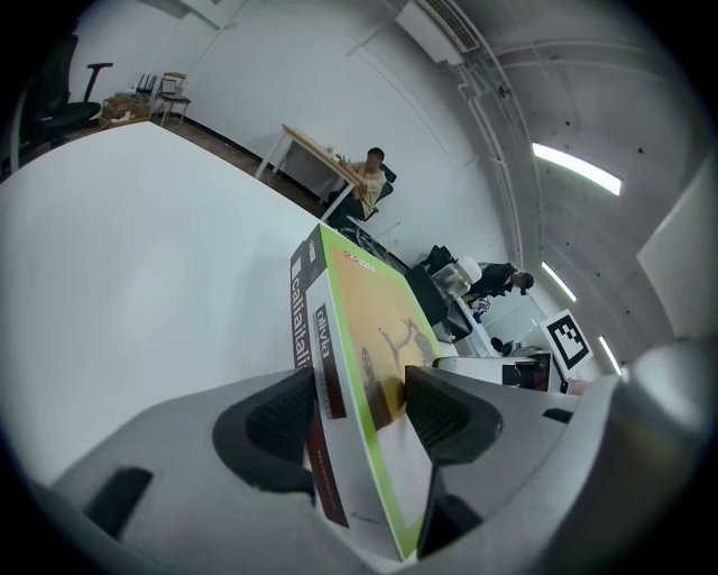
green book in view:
yes
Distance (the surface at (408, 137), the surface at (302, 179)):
72 inches
